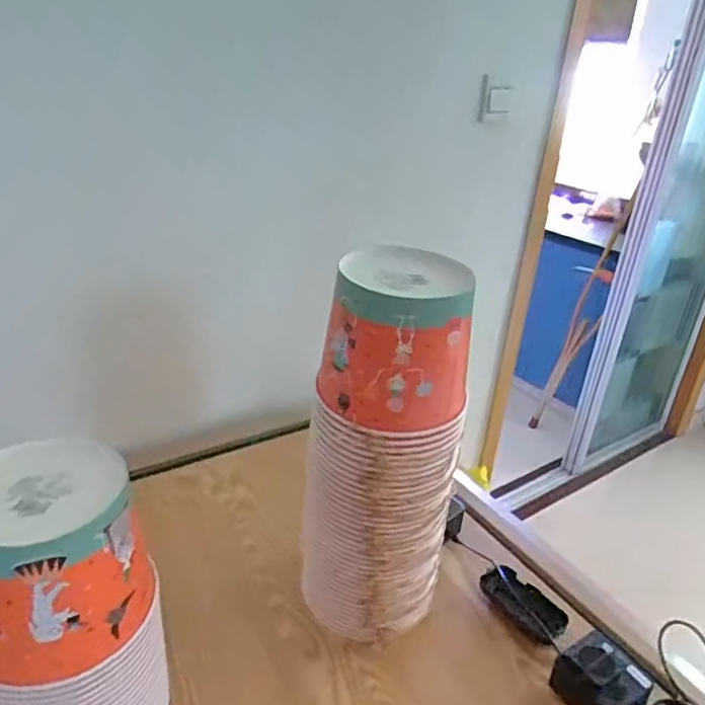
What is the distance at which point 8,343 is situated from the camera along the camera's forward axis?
817 mm

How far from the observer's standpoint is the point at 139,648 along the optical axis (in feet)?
1.857

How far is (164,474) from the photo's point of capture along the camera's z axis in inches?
35.65

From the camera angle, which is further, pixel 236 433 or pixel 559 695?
pixel 236 433

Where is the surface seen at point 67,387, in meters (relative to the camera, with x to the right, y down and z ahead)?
(-0.415, 0.051, 0.856)

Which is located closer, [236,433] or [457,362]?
[457,362]

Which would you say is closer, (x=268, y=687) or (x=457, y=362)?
(x=457, y=362)

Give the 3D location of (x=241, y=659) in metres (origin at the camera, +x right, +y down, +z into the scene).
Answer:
(-0.122, 0.338, 0.647)

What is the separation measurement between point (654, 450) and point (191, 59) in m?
2.549

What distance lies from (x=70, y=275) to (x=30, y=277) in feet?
0.177

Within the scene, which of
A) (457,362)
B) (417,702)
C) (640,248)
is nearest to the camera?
(457,362)

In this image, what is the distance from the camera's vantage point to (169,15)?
538 millimetres

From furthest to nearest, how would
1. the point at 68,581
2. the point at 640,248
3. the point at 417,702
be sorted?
the point at 640,248 > the point at 417,702 > the point at 68,581

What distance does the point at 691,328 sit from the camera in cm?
229.3

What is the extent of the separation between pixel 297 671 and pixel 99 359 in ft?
1.617

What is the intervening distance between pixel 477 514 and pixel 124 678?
0.529m

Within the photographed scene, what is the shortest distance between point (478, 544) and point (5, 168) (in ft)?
2.592

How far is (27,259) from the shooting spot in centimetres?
76.7

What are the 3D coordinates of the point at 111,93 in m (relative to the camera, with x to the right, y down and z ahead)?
(-0.261, -0.281, 0.638)

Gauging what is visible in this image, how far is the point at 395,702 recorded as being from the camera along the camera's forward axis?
2.037 ft

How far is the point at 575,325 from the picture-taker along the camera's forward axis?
237.5cm

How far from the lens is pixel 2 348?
0.819m

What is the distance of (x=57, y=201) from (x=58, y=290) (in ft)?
0.399
